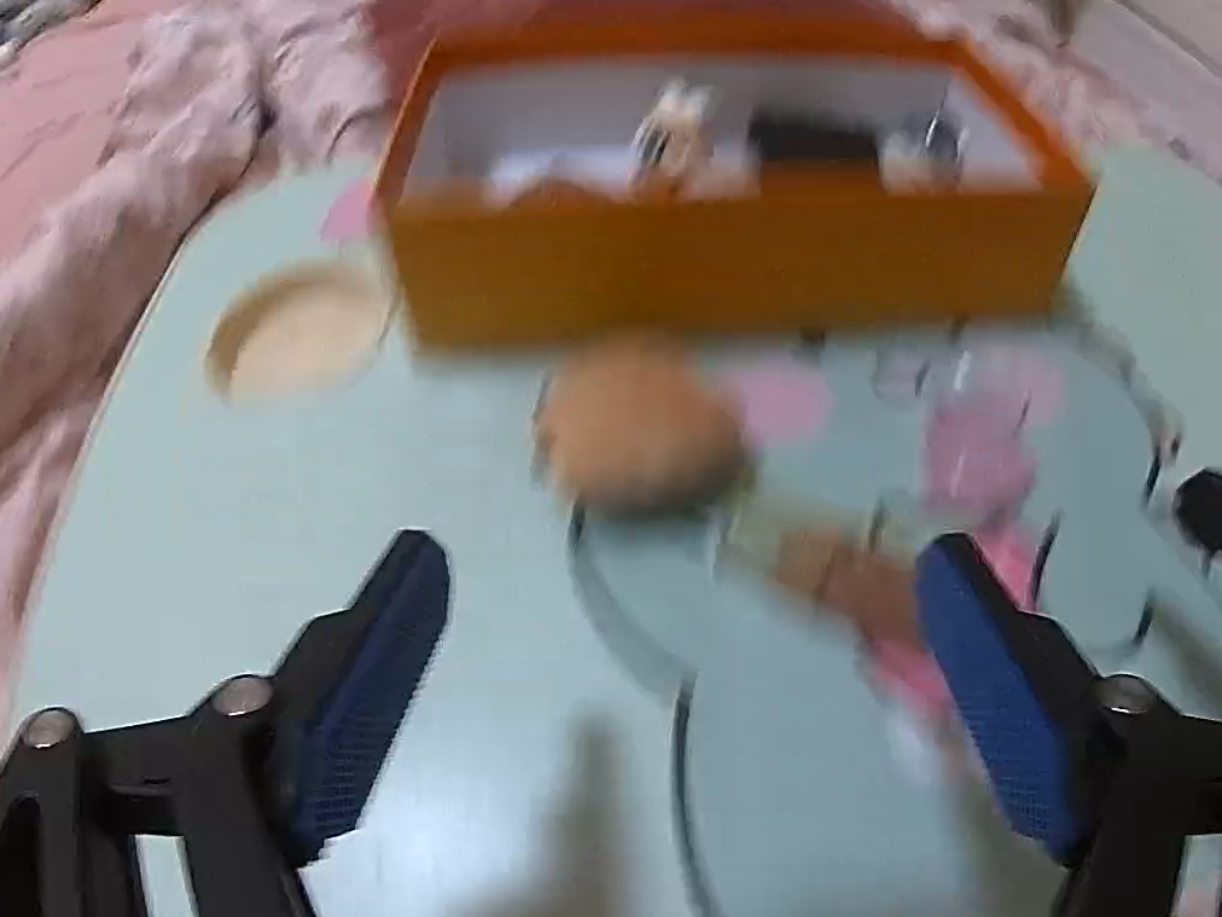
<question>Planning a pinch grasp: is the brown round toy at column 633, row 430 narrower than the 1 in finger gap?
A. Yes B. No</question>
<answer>B</answer>
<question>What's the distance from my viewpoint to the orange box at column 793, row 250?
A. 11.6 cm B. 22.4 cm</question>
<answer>B</answer>
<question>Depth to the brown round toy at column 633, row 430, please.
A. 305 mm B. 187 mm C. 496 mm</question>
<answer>B</answer>
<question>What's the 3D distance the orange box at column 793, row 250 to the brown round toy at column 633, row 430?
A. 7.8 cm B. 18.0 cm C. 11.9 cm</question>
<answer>A</answer>
